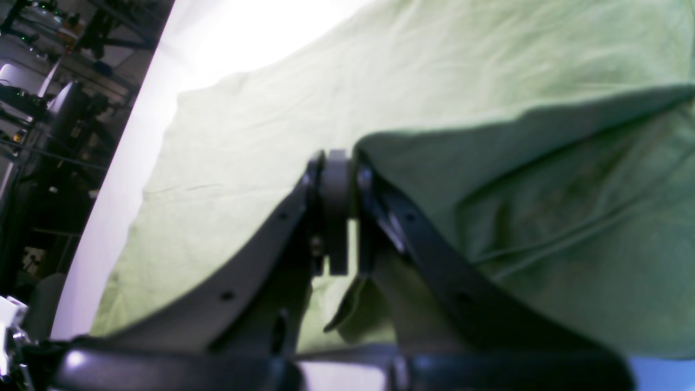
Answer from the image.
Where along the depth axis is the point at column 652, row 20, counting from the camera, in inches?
6.4

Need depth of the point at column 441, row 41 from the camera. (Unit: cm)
23.3

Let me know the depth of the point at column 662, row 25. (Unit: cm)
15.8

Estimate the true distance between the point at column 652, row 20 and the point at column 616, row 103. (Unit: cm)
7.1

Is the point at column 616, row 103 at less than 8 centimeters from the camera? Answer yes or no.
no

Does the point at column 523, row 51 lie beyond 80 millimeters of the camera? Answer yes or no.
yes

